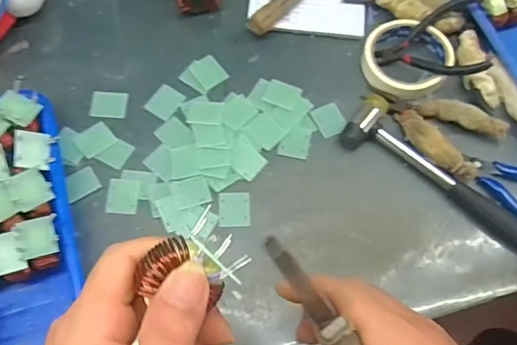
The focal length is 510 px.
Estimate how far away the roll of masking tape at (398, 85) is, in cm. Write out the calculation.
Edges: (360, 59), (455, 59)
True span ≈ 10.2 cm
Span in pixels = 455 − 360 = 95 px
Depth = focal length × true span ÷ span in pixels = 510 × 10.2 ÷ 95 = 54.8 cm
